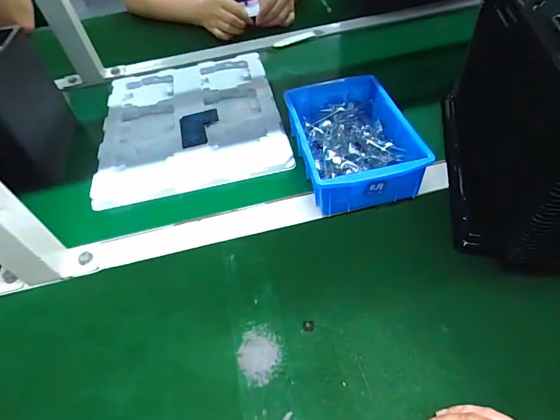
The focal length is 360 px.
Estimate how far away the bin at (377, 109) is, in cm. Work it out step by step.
Endpoints: (306, 176), (430, 148)
Real span ≈ 16.5 cm
Span in the image = √((430 − 306)² + (176 − 148)²) = 127 px
Distance = focal length × real span / span in the image = 360 × 16.5 / 127 = 46.8 cm
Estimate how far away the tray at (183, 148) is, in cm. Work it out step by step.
Endpoints: (89, 195), (293, 152)
Real span ≈ 33.9 cm
Span in the image = √((293 − 89)² + (195 − 152)²) = 208 px
Distance = focal length × real span / span in the image = 360 × 33.9 / 208 = 58.7 cm
